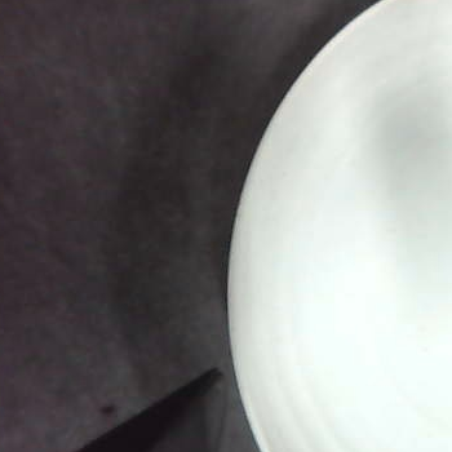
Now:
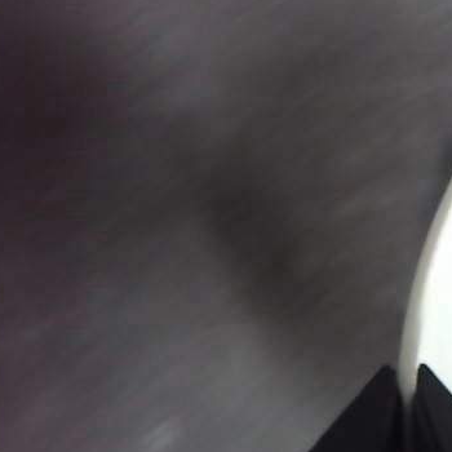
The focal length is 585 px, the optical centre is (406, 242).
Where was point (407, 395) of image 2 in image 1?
on the gripper
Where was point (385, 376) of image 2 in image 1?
on the gripper
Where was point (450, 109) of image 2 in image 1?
out of view
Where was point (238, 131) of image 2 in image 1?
out of view
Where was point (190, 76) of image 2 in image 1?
out of view
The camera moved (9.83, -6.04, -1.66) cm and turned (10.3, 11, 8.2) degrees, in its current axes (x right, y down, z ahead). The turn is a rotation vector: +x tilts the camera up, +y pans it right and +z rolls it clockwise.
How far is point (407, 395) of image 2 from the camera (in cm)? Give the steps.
Match in image 1: it moves with the camera, so can't triangulate
Depth ~ 11.4 cm
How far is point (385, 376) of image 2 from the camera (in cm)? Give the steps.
Match in image 1: it moves with the camera, so can't triangulate
Depth ~ 11.6 cm
